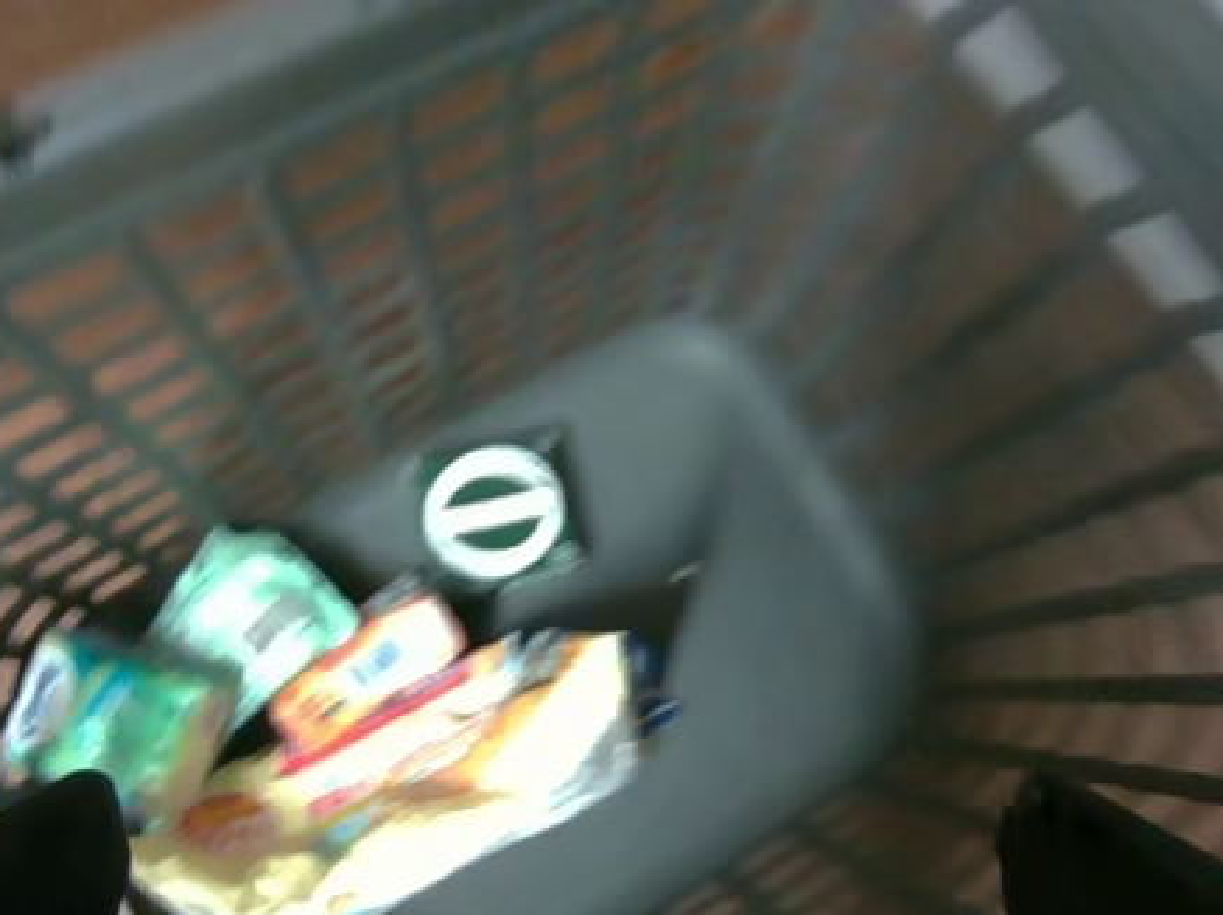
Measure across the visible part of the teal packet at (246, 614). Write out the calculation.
Actual size: about 6.5 cm
Edge pixels: (194, 560), (301, 671)
Apparent size = sqrt((301 - 194)^2 + (671 - 560)^2) = 154 px
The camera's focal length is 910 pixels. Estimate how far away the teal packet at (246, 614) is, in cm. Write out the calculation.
Distance from the camera = focal length * actual size / apparent size = 910 * 6.5 / 154 = 38.4 cm
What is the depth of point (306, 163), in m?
0.212
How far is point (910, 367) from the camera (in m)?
0.317
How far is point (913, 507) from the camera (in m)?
0.359
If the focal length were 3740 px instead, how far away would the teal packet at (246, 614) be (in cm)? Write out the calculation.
Distance from the camera = focal length * actual size / apparent size = 3740 * 6.5 / 154 = 157.9 cm
